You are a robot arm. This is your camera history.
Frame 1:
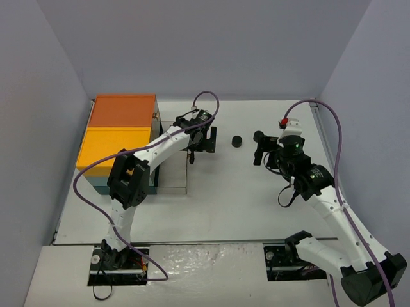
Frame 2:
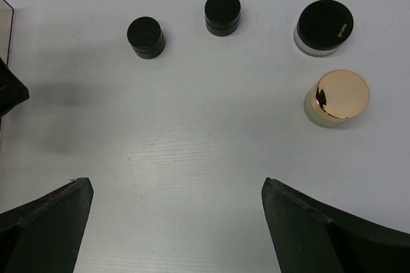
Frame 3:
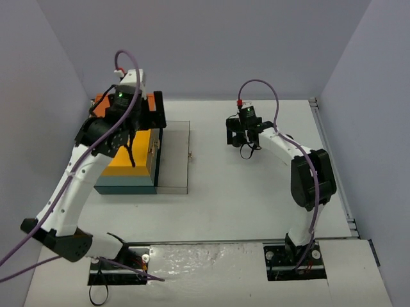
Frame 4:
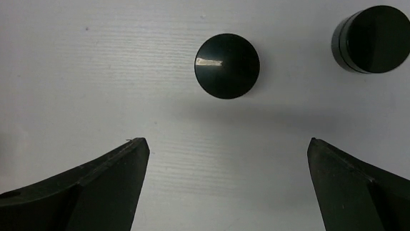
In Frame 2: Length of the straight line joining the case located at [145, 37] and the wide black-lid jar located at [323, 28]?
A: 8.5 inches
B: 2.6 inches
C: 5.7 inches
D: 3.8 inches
A

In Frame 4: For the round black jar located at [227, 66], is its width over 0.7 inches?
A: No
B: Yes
B

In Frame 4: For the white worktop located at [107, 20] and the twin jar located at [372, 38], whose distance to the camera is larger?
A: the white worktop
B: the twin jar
A

